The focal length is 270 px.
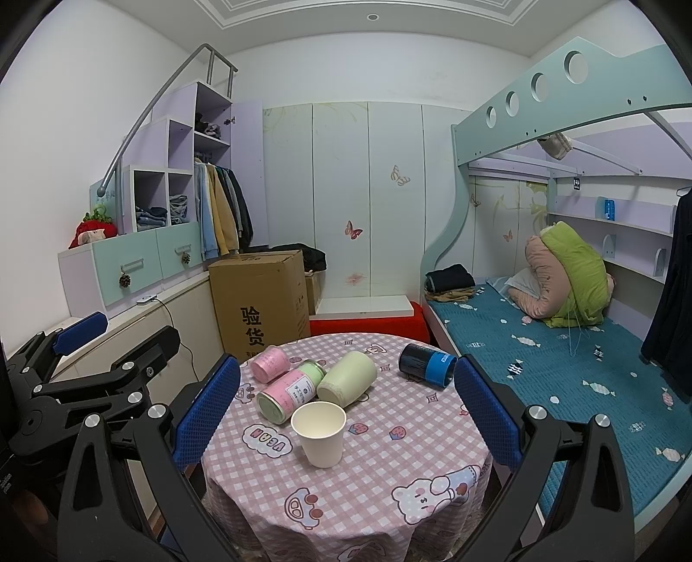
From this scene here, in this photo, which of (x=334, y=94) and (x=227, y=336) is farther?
(x=334, y=94)

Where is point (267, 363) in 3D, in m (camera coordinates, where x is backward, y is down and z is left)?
(-0.538, 0.177, 0.166)

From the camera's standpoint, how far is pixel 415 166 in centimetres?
175.5

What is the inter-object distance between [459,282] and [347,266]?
811mm

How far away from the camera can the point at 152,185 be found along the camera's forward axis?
1.04m

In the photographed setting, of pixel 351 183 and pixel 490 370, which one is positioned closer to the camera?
pixel 490 370

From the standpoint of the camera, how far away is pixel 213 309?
1.34 metres

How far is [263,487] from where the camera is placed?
285 mm

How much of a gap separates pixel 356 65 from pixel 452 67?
30.82 inches

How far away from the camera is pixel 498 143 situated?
1058mm

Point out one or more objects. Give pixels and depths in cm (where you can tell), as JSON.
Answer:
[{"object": "bunk bed", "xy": [562, 368], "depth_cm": 82.5}, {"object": "blue band", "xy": [426, 362]}]

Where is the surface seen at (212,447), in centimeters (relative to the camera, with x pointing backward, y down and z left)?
(-34.9, 28.4, 22.6)

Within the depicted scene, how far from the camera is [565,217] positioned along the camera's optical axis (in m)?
1.49

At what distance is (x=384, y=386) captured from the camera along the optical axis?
1.710 ft

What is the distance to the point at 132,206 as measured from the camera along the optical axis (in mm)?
830

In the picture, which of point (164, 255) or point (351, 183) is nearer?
point (164, 255)

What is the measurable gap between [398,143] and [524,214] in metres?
1.16

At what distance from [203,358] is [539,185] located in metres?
2.67
